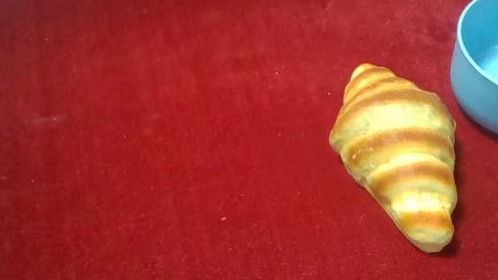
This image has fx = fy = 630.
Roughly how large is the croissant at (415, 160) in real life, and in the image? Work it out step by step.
Actual span ≈ 10.8 cm
Opposite edges: (347, 84), (455, 204)
Span in the image = √((455 - 347)² + (204 - 84)²) = 161 px
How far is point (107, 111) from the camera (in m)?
0.439
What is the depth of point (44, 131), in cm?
42.8
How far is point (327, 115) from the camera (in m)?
0.440
